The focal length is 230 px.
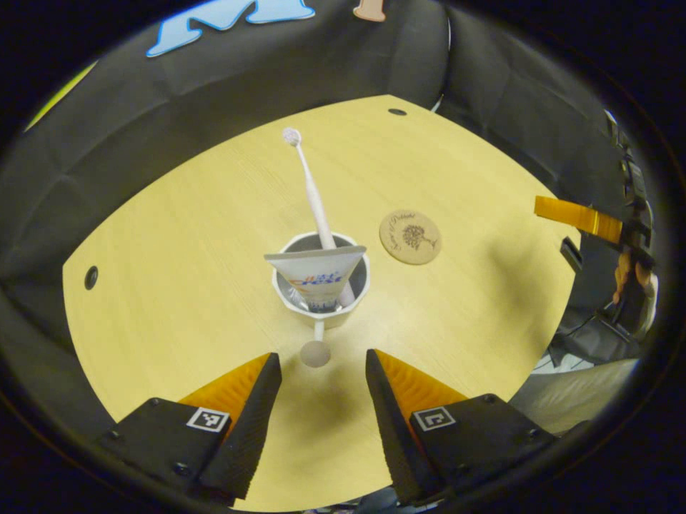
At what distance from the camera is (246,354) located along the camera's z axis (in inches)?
10.24

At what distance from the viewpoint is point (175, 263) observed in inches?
12.16

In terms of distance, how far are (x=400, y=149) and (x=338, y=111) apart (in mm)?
244

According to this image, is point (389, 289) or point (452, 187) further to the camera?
point (452, 187)

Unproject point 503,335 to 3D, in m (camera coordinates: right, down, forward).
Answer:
(0.263, 0.142, 0.278)

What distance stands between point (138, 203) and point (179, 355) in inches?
15.62

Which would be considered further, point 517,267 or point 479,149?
point 479,149

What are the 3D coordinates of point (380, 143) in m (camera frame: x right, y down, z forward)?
(0.092, -0.297, 0.461)

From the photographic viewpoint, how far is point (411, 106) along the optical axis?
585 mm

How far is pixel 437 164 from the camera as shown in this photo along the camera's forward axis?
17.42 inches

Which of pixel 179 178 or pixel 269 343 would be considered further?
pixel 179 178

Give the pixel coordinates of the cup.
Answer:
[333, 316]

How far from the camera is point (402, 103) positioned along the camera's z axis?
0.59m

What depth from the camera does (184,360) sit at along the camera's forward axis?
0.806 ft

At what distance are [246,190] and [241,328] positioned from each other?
278 millimetres

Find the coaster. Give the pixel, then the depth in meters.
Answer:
(409,236), 0.353 meters

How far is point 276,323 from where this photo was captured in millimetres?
282

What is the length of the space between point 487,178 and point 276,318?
570mm

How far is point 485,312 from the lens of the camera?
296mm

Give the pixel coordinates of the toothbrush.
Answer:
(312, 191)
